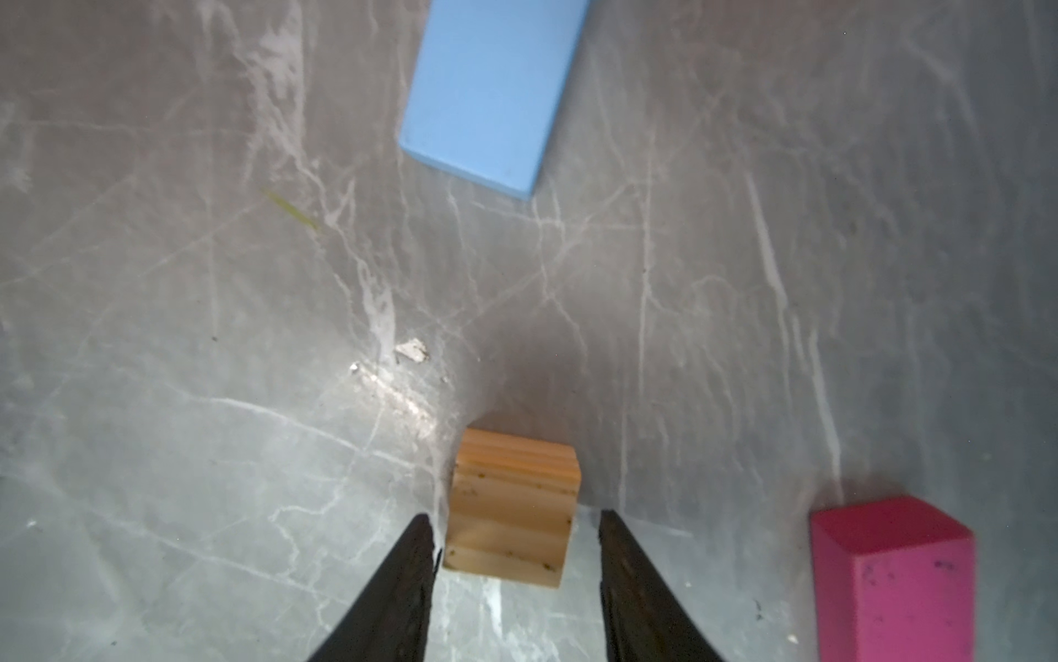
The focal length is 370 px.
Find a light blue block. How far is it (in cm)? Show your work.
Pixel: (497, 49)
Opposite edges: (418, 57), (559, 100)
Size in the image = √((559 − 418)² + (100 − 57)²) = 147 px
Actual size ≈ 2.8 cm
Distance = focal length × actual size ÷ size in the image = 370 × 2.8 ÷ 147 = 7.0 cm
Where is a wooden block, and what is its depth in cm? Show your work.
Pixel: (516, 481)
Opposite edges: (450, 496), (572, 518)
Size in the image = √((572 − 450)² + (518 − 496)²) = 124 px
Actual size ≈ 3.0 cm
Distance = focal length × actual size ÷ size in the image = 370 × 3.0 ÷ 124 = 9.0 cm
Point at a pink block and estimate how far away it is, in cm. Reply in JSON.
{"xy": [890, 550], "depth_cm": 8.8}
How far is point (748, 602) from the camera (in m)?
0.108
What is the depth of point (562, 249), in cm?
9.1
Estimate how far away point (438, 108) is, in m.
0.073
